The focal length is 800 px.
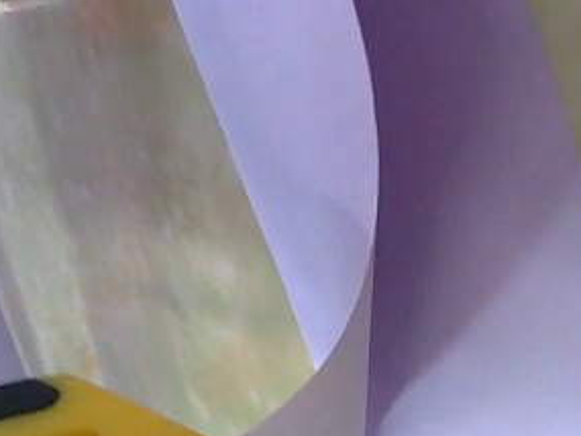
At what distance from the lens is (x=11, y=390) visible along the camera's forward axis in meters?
0.131

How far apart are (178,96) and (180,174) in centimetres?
2.8

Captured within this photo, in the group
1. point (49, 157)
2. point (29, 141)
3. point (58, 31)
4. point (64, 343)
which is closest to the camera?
point (58, 31)

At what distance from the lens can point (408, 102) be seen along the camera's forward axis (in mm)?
134

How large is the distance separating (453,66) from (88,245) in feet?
0.885

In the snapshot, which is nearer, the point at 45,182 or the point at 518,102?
the point at 518,102

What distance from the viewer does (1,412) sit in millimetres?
128

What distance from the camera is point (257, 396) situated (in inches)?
9.84

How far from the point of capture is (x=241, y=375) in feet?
0.841

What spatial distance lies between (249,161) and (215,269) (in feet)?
0.184

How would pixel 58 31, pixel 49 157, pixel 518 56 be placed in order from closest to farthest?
pixel 518 56 < pixel 58 31 < pixel 49 157

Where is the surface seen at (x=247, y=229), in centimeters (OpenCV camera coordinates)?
(-1.1, 0.3, 21.2)

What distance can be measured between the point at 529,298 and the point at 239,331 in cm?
13.0

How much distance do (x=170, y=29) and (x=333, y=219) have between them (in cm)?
7.4

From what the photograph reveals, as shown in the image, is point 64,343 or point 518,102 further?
point 64,343

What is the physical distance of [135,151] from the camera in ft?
0.871

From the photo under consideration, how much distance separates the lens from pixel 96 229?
0.343 meters

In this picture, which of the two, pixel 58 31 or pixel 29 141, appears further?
pixel 29 141

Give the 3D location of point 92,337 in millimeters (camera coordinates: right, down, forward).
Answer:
(-99, 60, 429)

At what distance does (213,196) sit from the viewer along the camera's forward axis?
22.3cm

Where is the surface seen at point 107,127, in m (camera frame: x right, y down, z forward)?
(-0.062, -0.031, 0.284)

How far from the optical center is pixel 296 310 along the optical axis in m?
0.203

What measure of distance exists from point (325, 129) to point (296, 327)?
2.55 inches
